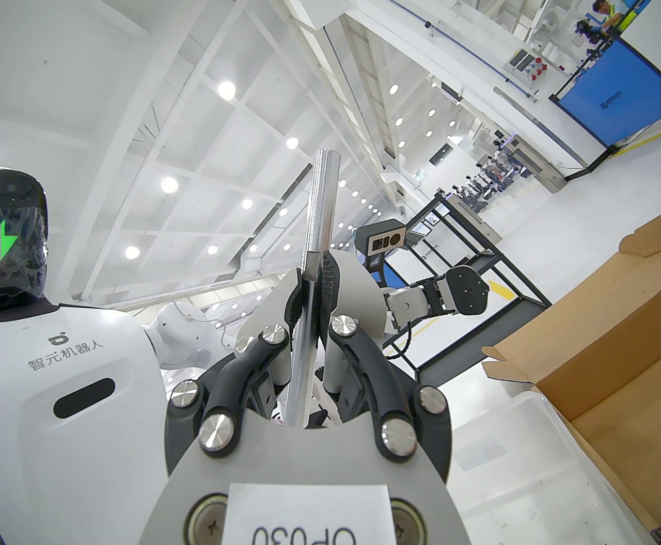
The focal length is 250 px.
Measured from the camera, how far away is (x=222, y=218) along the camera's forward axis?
4.714 metres

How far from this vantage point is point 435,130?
527.6 centimetres

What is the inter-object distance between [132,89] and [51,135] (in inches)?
37.81

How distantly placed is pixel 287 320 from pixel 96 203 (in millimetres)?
3840

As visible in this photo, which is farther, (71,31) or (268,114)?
(268,114)

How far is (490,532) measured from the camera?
253mm

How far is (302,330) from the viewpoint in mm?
126

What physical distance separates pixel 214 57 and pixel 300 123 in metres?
1.715

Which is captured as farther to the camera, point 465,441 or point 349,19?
point 349,19

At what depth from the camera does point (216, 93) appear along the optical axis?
3.125m

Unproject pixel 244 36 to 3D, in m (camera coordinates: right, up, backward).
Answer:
(-0.753, 2.817, -2.866)

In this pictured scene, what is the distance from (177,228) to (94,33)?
265.0 cm

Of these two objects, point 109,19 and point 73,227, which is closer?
point 109,19

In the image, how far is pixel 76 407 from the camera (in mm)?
287

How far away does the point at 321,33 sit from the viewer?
10.055 feet

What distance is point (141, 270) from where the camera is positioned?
440.6cm

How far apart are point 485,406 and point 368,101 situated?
563.3 centimetres

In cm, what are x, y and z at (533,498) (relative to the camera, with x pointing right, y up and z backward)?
(25.5, -25.4, -24.7)

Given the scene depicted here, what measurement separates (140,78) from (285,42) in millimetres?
1956

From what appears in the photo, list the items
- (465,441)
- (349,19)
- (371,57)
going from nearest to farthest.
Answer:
1. (465,441)
2. (349,19)
3. (371,57)

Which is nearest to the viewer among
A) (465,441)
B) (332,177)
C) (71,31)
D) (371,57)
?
(332,177)

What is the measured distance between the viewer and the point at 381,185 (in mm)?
6373

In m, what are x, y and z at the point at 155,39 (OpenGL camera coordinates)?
(-1.455, 2.245, -2.284)
